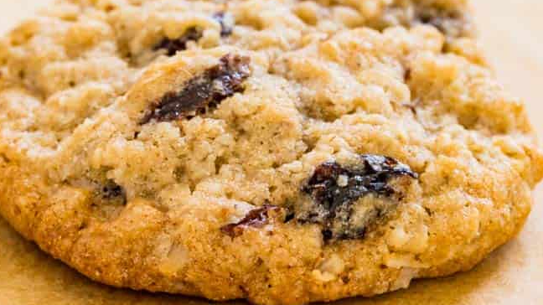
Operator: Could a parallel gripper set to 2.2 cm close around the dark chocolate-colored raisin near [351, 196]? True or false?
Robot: true
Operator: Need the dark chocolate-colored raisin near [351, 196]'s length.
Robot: 1.5 cm
